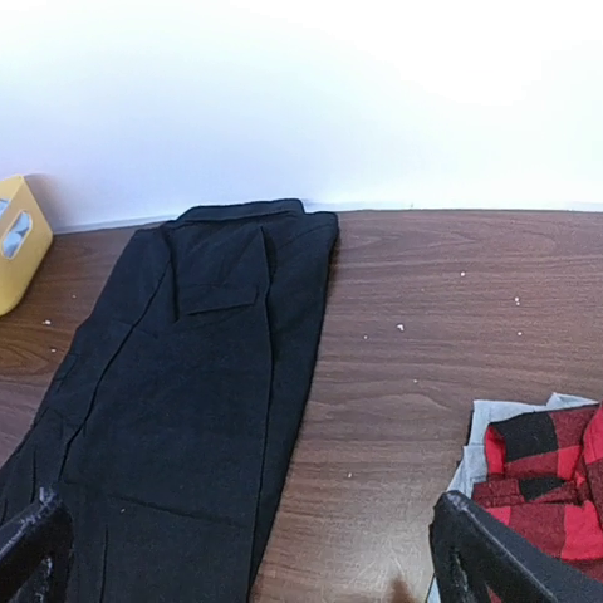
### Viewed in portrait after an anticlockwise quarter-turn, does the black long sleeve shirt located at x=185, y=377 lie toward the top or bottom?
bottom

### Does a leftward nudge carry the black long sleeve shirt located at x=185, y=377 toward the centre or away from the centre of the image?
away from the centre

